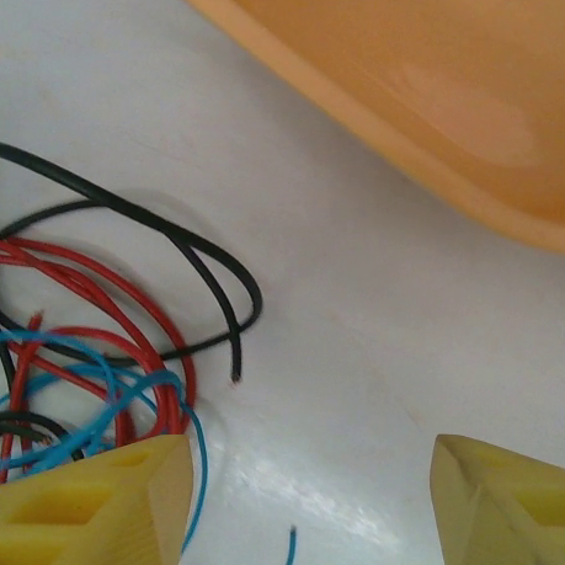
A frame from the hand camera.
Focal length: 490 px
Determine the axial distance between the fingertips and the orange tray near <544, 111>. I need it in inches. 3.3 inches
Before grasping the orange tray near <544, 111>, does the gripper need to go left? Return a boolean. false
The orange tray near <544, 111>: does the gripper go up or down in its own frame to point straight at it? up
